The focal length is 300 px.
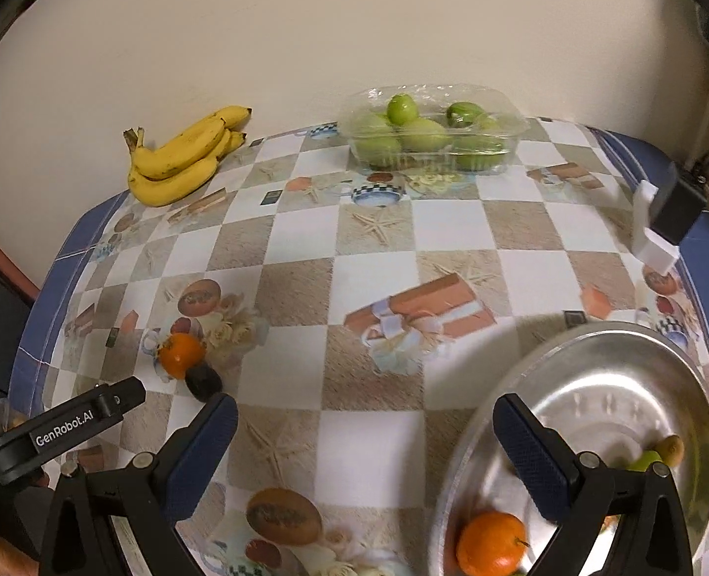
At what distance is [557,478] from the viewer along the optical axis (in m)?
0.06

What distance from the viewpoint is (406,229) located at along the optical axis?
0.820ft

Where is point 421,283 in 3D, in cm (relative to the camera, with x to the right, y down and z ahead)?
(4.9, -0.4, 22.0)

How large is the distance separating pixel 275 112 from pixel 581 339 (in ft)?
1.48

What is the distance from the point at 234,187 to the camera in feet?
1.14

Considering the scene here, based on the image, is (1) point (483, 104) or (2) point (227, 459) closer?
(2) point (227, 459)

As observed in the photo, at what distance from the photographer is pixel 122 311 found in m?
0.28

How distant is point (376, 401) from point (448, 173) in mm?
229

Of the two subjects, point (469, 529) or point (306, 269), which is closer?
point (469, 529)

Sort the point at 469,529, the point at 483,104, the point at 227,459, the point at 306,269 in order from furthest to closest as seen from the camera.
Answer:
the point at 483,104, the point at 306,269, the point at 227,459, the point at 469,529

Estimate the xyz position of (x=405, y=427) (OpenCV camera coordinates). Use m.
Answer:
(0.031, 0.085, 0.168)

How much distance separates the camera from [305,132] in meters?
0.39

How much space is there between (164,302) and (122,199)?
0.38 m

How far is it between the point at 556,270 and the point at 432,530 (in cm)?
20.6

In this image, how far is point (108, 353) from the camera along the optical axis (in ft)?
0.81

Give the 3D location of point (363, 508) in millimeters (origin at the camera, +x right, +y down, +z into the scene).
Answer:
(4, 130, 144)

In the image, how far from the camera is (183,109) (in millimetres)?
361

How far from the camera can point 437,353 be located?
189mm

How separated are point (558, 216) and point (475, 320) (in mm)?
145

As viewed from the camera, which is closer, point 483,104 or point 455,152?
point 455,152

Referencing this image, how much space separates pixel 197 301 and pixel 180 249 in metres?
0.09

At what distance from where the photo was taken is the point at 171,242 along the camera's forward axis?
0.31 meters

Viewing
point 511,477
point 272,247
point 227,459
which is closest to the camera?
point 511,477
